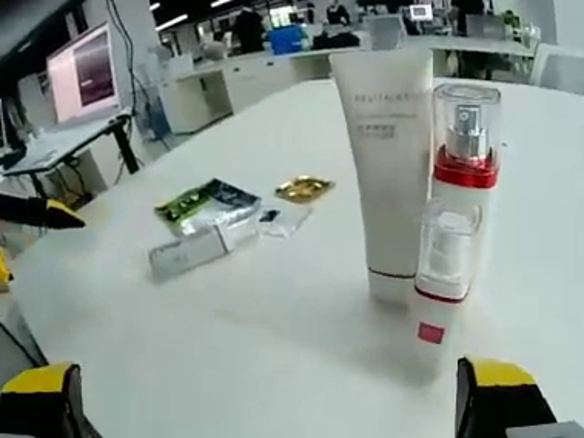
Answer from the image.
(1) Could you work out the distance between the spot at (x=378, y=188) and the white tube at pixel (x=384, y=184) (centimetres)?
Solution: 0.5 centimetres
(2) the white tube at pixel (x=384, y=184) further than 9 centimetres from cam
(Y/N)
Solution: Y
(3) Need the camera-distance difference: the spot at (x=236, y=82) minus the spot at (x=104, y=201). (in centimetres)
Solution: 230.2 centimetres
(4) What's the z-distance of the spot at (x=214, y=105) from the camera (centimetres)?
Solution: 381.6 centimetres
(5) Nearer to camera: the spot at (x=344, y=256), or the spot at (x=378, y=188)?
Solution: The spot at (x=378, y=188)
